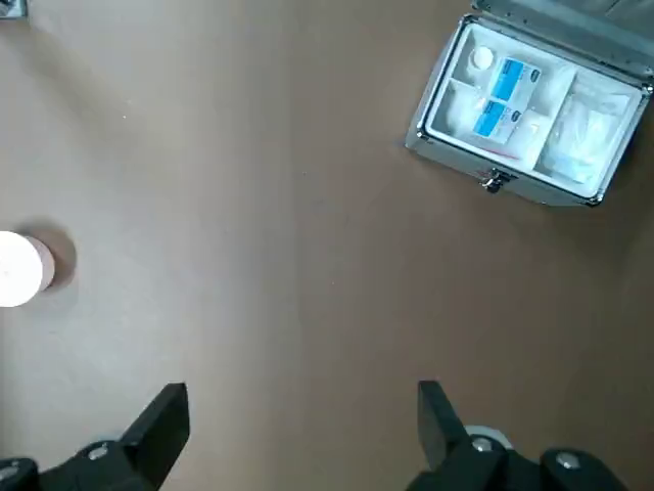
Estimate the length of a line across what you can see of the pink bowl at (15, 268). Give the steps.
Real span ≈ 10.3 cm
Edges: (28, 236), (28, 301)
Span in the image = 301 − 236 = 65 px
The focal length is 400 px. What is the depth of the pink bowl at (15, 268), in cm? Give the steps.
Distance = focal length × real span ÷ span in the image = 400 × 10.3 ÷ 65 = 63.4 cm
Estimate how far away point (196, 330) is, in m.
0.654
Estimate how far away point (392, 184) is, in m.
0.617
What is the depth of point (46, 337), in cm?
66.7
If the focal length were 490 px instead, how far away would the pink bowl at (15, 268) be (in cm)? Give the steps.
Distance = focal length × real span ÷ span in the image = 490 × 10.3 ÷ 65 = 77.6 cm
